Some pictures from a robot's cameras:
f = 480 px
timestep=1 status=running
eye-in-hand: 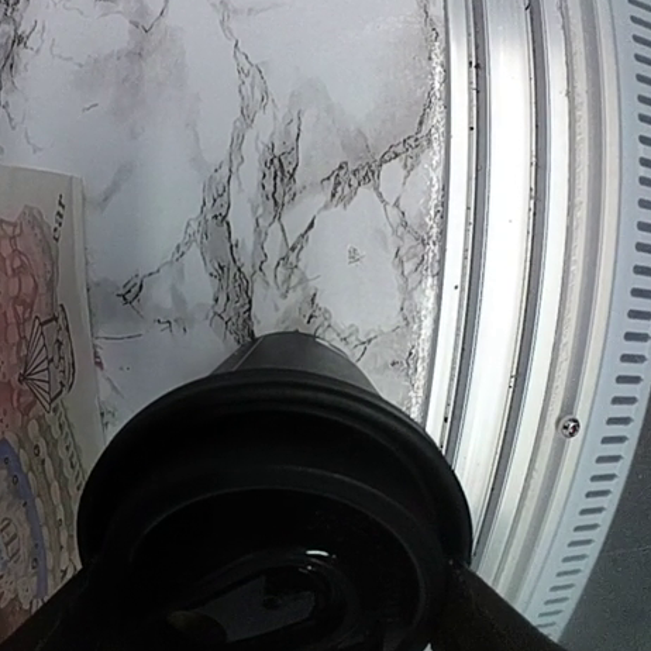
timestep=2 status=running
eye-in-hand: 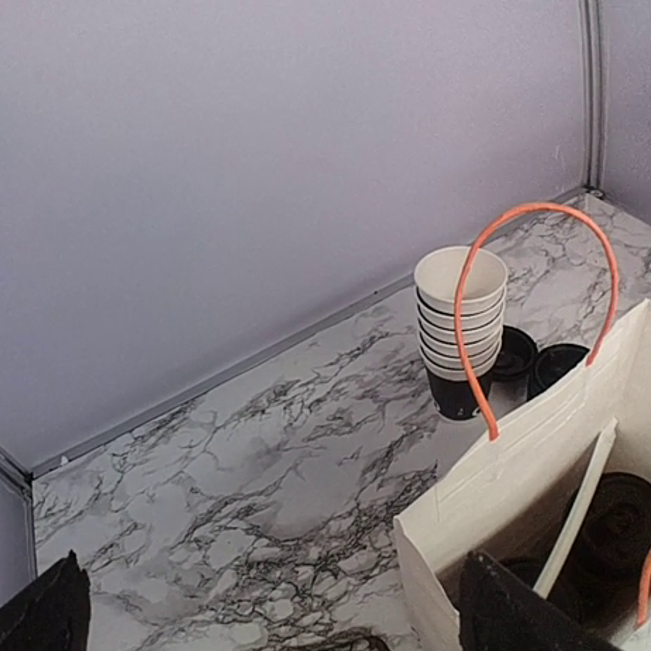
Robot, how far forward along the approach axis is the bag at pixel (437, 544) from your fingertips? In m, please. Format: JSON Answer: {"value_m": 0.107}
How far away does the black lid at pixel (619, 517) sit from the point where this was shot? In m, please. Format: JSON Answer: {"value_m": 0.258}
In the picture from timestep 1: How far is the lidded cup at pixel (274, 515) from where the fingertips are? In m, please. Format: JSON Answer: {"value_m": 0.028}
